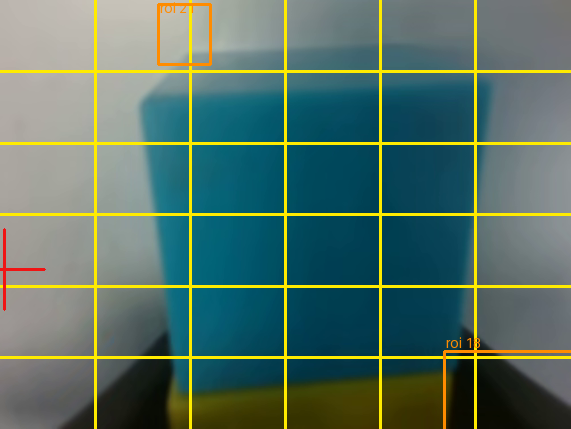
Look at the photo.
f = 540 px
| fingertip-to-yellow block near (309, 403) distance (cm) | 2.5 |
